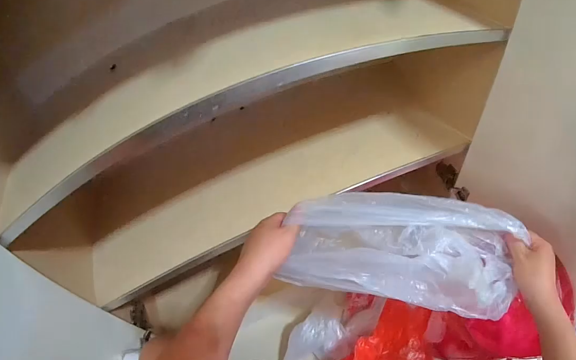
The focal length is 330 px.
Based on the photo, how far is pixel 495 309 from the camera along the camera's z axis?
1.058 feet

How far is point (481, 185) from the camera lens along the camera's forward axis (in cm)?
54.1

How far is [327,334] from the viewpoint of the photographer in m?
0.616

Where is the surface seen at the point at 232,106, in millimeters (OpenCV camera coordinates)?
(-126, -162, 703)

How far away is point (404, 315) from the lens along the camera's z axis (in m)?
0.532

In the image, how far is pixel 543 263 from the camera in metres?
0.296

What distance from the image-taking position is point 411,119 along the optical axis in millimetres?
601

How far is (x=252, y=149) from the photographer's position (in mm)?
713

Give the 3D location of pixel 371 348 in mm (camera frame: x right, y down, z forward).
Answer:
(139, 298, 507)

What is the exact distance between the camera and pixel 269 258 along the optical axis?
1.238 feet

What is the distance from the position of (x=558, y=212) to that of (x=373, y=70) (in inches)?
18.72

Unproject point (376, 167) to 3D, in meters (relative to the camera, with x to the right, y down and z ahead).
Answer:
(0.151, -0.023, 0.551)

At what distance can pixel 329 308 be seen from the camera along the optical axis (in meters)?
0.689
